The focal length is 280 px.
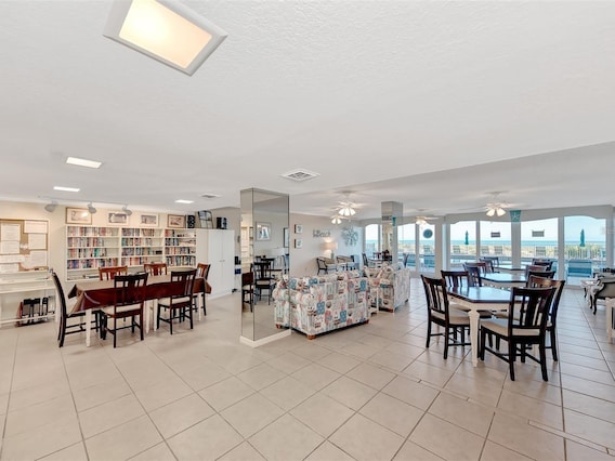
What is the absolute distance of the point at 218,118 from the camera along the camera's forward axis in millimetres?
1788

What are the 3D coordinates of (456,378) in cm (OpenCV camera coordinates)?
(162, 162, 315)

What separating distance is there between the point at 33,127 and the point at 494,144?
349cm

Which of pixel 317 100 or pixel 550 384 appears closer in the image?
pixel 317 100

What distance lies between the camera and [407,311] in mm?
6010

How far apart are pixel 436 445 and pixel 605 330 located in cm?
468

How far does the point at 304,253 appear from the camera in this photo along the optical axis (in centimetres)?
1058

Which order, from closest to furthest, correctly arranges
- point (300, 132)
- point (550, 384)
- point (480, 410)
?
1. point (300, 132)
2. point (480, 410)
3. point (550, 384)

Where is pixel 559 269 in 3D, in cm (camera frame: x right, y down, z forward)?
(774, 122, 903)

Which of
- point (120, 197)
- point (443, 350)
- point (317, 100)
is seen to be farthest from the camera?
point (120, 197)

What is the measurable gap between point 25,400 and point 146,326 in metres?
2.11

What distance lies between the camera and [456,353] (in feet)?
12.6

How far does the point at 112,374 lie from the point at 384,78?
396cm

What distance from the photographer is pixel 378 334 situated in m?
4.53

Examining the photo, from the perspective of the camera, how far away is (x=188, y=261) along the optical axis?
7.54 m

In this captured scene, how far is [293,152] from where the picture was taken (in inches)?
99.5

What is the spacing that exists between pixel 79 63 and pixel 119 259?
6.27 meters

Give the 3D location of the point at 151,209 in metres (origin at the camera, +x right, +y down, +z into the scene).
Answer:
(-3.94, -0.53, 6.81)

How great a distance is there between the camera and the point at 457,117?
6.08 feet

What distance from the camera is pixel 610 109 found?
70.3 inches

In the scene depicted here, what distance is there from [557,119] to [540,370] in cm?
293

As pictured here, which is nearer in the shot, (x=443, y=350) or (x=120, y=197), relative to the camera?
(x=443, y=350)

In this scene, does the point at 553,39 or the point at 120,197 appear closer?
the point at 553,39
